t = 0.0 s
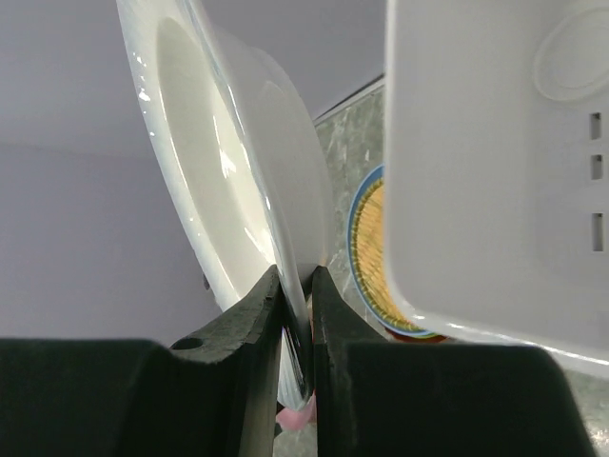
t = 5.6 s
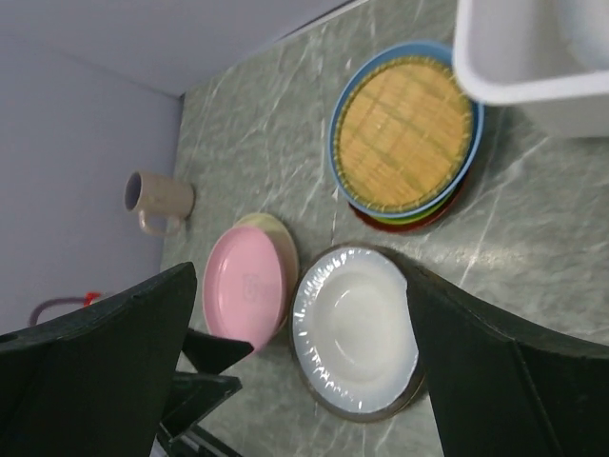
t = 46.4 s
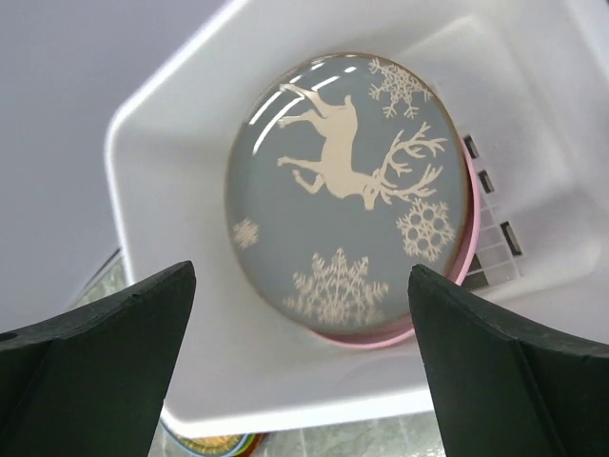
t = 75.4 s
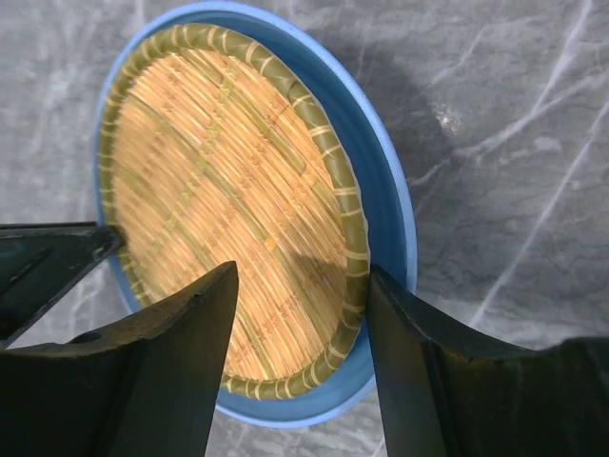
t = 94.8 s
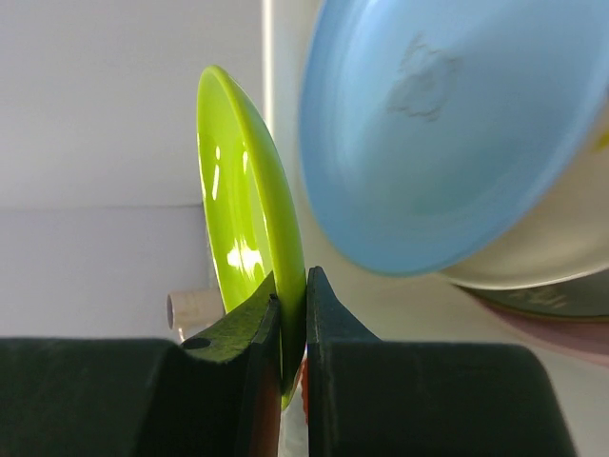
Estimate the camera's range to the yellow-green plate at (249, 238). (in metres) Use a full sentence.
Relative to the camera, the yellow-green plate at (249, 238) sits at a depth of 0.213 m.
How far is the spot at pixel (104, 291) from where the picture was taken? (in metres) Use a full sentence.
By my estimate, the spot at pixel (104, 291) is 0.884 m from the camera.
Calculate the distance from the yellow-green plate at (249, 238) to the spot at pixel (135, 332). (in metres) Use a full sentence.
The direct distance between the yellow-green plate at (249, 238) and the spot at pixel (135, 332) works out to 0.827 m.
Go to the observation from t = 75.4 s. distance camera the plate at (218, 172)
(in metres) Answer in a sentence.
The camera's distance to the plate at (218, 172) comes out to 0.175 m.
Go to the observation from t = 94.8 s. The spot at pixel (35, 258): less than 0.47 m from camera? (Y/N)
N
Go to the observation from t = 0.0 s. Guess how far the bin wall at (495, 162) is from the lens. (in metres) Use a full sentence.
Along the camera's viewing axis, the bin wall at (495, 162) is 0.287 m out.
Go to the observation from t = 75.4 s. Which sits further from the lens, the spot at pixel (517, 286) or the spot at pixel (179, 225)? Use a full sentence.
Between the spot at pixel (517, 286) and the spot at pixel (179, 225), the one that lies farther from the camera is the spot at pixel (179, 225).
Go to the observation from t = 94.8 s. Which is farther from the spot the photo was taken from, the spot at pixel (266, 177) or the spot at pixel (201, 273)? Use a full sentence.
Of the spot at pixel (266, 177) and the spot at pixel (201, 273), the camera is farther from the spot at pixel (201, 273).
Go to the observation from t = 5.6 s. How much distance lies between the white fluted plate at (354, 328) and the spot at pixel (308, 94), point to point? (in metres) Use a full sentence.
Taking depth into account, the white fluted plate at (354, 328) and the spot at pixel (308, 94) are 0.371 m apart.
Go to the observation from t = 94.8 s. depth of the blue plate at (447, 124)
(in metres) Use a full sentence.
The distance between the lens and the blue plate at (447, 124) is 0.176 m.
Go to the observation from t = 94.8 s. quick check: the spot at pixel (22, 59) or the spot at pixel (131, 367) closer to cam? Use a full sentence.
In the depth comparison of the spot at pixel (22, 59) and the spot at pixel (131, 367), the closer one is the spot at pixel (131, 367).
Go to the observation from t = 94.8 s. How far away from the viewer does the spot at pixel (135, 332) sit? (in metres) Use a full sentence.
The spot at pixel (135, 332) lies at roughly 0.898 m from the camera.
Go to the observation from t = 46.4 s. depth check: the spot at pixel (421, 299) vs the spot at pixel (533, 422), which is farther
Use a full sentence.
Out of the spot at pixel (421, 299) and the spot at pixel (533, 422), the one further from the camera is the spot at pixel (421, 299).
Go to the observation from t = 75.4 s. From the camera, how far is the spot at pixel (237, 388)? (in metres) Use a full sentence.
The z-distance from the camera to the spot at pixel (237, 388) is 0.192 m.
